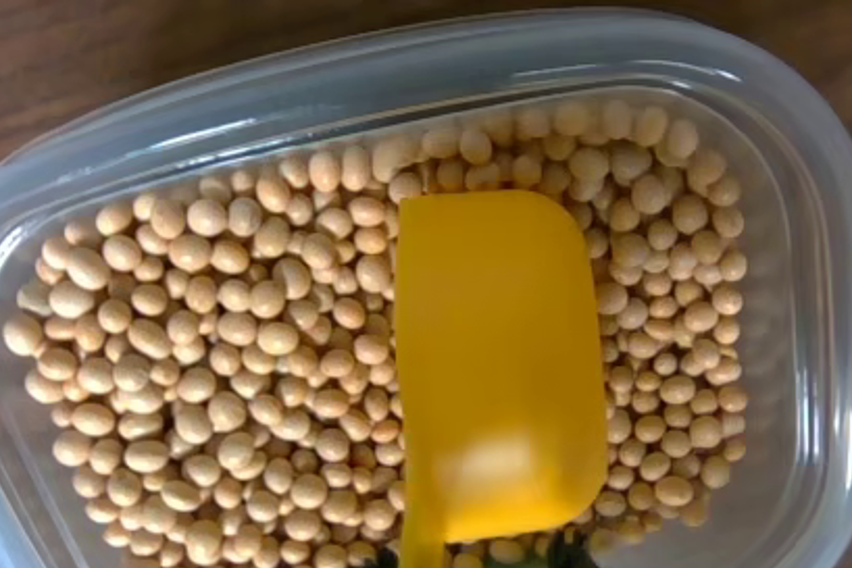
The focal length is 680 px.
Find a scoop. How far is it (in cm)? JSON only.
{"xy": [496, 298], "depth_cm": 10.4}
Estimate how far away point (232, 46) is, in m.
0.16
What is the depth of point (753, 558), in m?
0.13
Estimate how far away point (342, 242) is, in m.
0.12
